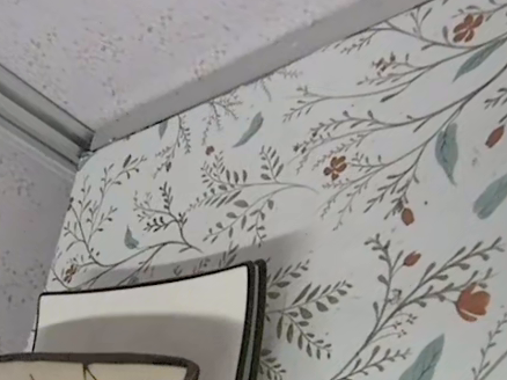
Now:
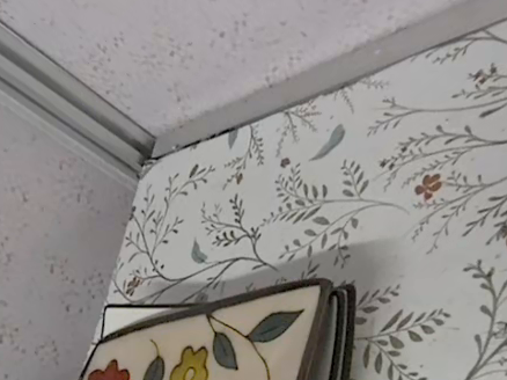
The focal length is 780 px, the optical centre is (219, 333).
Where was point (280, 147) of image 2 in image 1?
[205, 136]
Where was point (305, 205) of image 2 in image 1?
[226, 190]
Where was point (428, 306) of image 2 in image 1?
[333, 278]
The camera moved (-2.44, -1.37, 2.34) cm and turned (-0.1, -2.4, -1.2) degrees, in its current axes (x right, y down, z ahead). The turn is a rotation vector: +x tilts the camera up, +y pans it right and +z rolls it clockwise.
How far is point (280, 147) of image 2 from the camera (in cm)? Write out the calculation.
In image 1: (205, 136)
Lens distortion: small, but non-square pixels can throw off triangulation
Depth by eye ≈ 51.8 cm
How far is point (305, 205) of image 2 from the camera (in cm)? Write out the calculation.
In image 1: (226, 190)
Lens distortion: small, but non-square pixels can throw off triangulation
Depth by eye ≈ 47.7 cm
